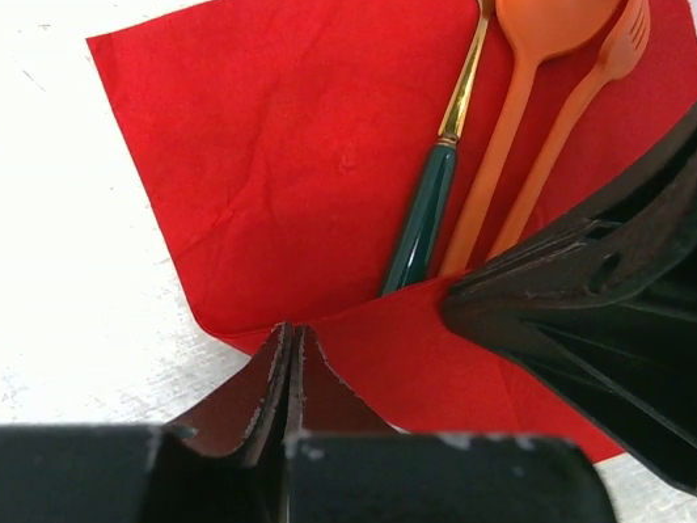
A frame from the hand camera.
**Question:** In the camera view, which side of the orange fork at (582, 100), right or left, faces away from the gripper?
**Answer:** Right.

**Question:** To tow the orange spoon at (516, 100) closer to the centre of the photo, which side of it should the rope be tied to, left or right?
**Answer:** Left.

**Question:** If the gripper must move toward the orange fork at (582, 100), should it shift left or right in this view?
**Answer:** Right.

